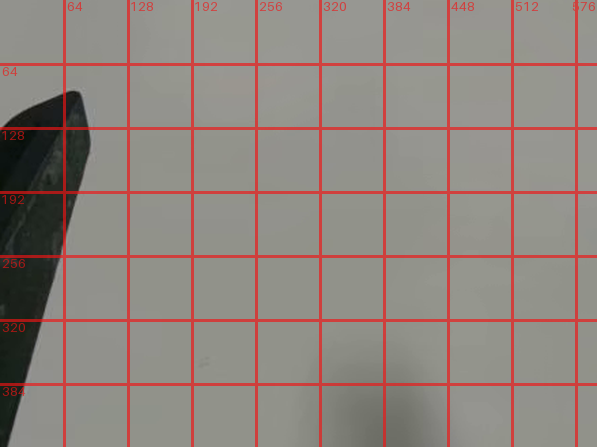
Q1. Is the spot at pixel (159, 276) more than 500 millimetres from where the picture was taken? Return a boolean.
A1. False

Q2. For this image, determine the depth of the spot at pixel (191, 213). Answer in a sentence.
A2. The range from the camera to the spot at pixel (191, 213) is 260 millimetres.

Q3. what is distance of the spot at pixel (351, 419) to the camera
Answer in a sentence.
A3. The spot at pixel (351, 419) lies at roughly 210 millimetres from the camera.

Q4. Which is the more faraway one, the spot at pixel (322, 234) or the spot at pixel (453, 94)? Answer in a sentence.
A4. Out of the spot at pixel (322, 234) and the spot at pixel (453, 94), the one further from the camera is the spot at pixel (453, 94).

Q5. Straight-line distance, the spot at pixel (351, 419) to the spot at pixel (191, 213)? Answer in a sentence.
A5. From the spot at pixel (351, 419) to the spot at pixel (191, 213) it is 82 millimetres.

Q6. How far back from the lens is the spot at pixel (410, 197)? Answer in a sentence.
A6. Looking through the camera, the spot at pixel (410, 197) is about 260 millimetres away.

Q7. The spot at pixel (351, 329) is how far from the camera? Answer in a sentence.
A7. The spot at pixel (351, 329) has a depth from the camera of 228 millimetres.

